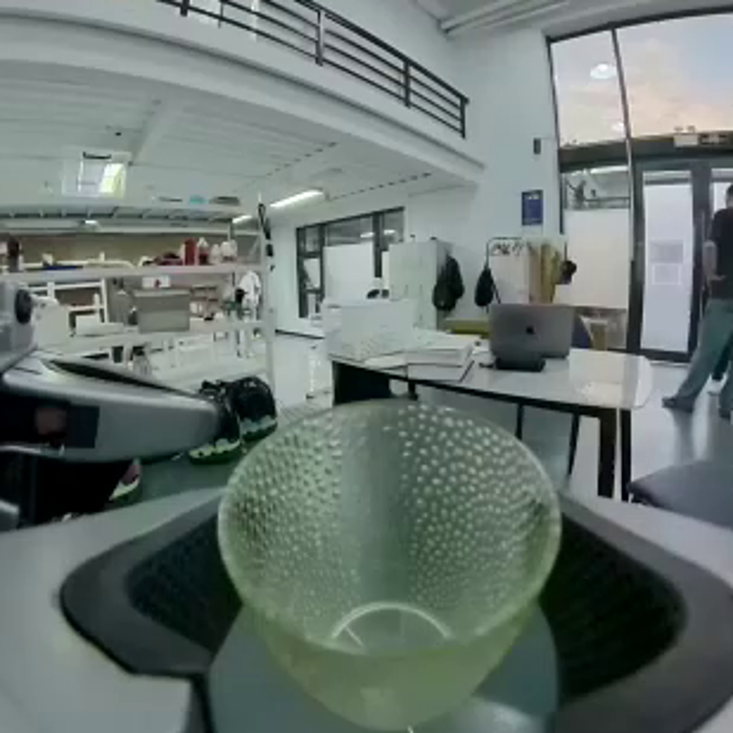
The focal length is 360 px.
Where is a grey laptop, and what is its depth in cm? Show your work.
Position in the image: (527, 335)
Endpoints: (489, 332), (572, 332)
Span in pixels = 572 - 489 = 83 px
Real span ≈ 30.1 cm
Distance from the camera = focal length × real span / span in pixels = 360 × 30.1 / 83 = 130.6 cm
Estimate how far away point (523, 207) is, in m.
4.57
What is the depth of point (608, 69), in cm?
371.7
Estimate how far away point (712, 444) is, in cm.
181.3
